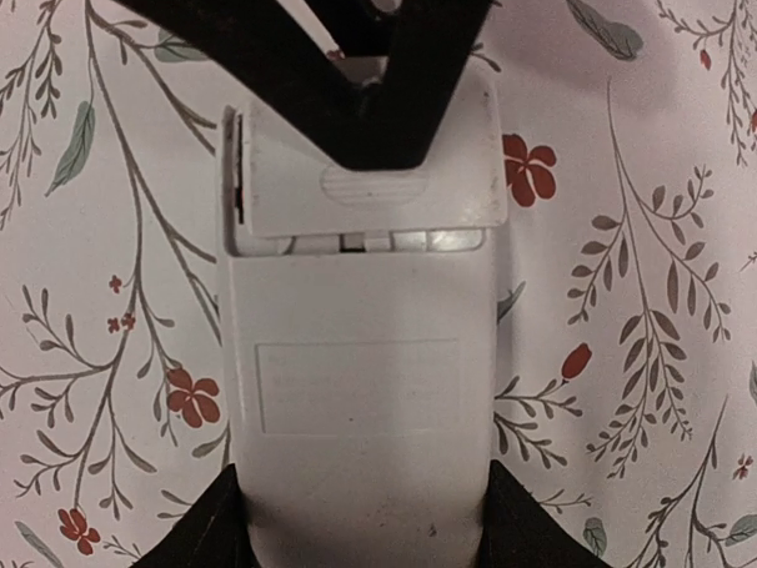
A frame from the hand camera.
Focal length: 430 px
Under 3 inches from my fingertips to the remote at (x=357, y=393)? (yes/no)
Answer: Yes
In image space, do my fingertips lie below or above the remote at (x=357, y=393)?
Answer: Below
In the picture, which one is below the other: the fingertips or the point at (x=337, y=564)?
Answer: The point at (x=337, y=564)
